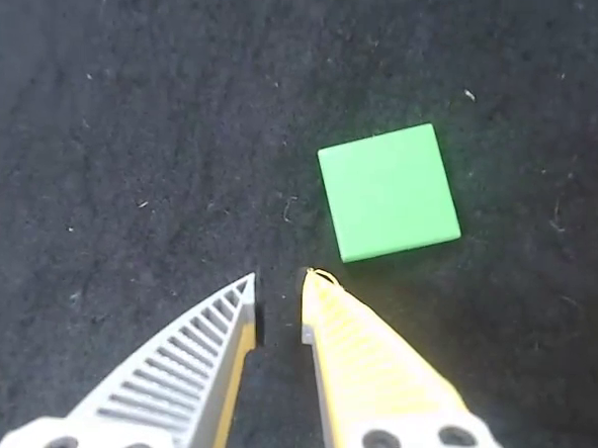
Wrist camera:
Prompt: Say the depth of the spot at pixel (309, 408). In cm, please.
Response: Depth: 14.0cm.

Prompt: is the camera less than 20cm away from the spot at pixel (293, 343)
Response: yes

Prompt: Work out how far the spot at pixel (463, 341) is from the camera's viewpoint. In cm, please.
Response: 13.7cm.

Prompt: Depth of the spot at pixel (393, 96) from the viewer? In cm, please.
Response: 14.9cm from the camera.

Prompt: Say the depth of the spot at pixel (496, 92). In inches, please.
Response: Depth: 5.7in.

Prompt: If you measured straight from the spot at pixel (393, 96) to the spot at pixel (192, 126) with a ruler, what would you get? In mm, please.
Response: Somewhere around 67mm.

